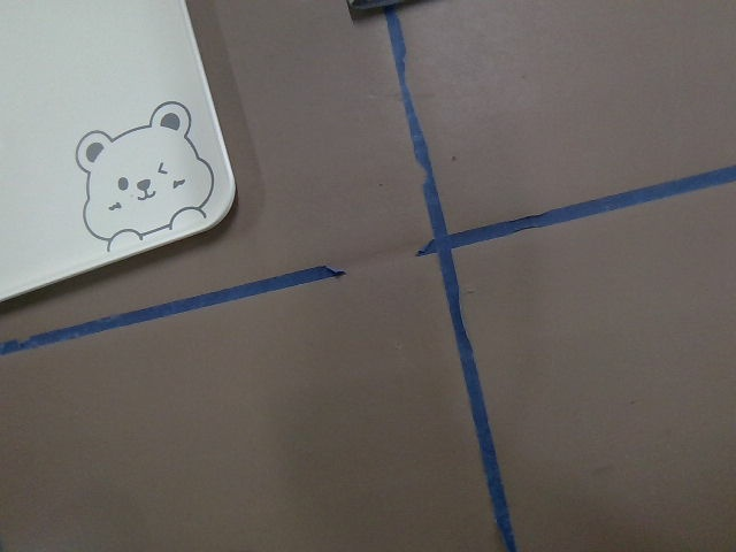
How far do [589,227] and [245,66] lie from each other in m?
0.280

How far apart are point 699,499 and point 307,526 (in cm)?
26.2

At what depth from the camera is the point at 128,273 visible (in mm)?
415

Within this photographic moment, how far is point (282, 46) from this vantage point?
40.5 centimetres

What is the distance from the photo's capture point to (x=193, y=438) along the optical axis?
1.309ft

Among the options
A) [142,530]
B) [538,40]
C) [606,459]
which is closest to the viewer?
[606,459]

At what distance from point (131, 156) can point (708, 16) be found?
1.407 ft

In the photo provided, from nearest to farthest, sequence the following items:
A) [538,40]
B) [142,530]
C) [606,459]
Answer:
[606,459] < [538,40] < [142,530]

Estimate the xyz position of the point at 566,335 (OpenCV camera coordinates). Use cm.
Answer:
(13.3, 4.1, 36.0)

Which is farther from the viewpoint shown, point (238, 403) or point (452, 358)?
point (238, 403)

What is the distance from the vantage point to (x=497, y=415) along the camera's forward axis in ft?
1.194

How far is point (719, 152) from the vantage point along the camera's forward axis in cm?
35.0

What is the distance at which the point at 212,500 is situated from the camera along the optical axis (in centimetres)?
39.4

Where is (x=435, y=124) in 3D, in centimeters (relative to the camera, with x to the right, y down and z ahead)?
(4.7, -10.8, 38.2)

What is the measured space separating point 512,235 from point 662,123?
0.124 meters

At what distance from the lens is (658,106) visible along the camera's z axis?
0.358m

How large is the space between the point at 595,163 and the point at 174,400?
350mm

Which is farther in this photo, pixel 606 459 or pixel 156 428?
pixel 156 428

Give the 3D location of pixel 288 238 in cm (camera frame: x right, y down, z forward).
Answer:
(-6.1, -2.7, 39.6)

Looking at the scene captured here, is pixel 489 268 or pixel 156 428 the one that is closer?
pixel 489 268

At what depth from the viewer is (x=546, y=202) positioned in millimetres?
366

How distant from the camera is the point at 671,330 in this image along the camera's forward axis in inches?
13.74

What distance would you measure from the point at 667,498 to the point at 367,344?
8.65 inches
